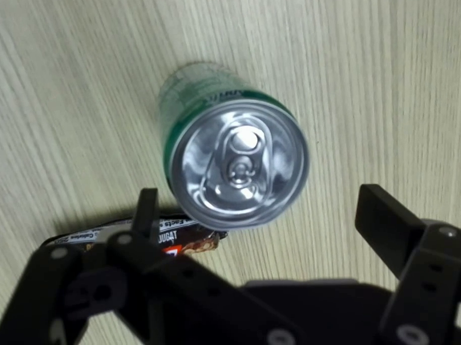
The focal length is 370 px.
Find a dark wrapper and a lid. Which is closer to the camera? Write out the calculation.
Dark wrapper: pixel (186, 238), depth ≈ 25.0 cm
Lid: pixel (240, 157), depth ≈ 13.7 cm
Comparison: 13.7 < 25.0
Closer to the camera: lid
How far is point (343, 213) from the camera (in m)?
0.28
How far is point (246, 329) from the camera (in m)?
0.07
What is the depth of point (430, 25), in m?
0.23
